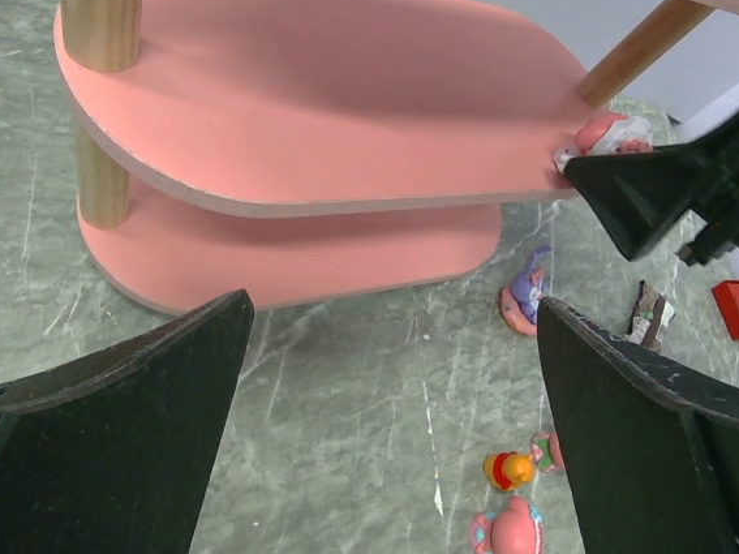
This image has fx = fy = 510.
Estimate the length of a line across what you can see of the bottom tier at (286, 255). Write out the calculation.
Real size ~ 33.1 cm
Endpoints: (86, 241), (474, 269)
Size in pixels = sqrt((474 - 86)**2 + (269 - 241)**2) = 389 px
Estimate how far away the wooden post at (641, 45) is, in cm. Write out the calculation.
Real size ~ 2.8 cm
Endpoints: (631, 33), (655, 61)
Size in pixels = sqrt((655 - 631)**2 + (61 - 33)**2) = 37 px
Distance from the camera = focal length * real size / size in pixels = 510 * 2.8 / 37 = 38.6 cm
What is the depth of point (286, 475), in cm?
37.5
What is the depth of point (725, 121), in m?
0.24
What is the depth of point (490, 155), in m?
0.34
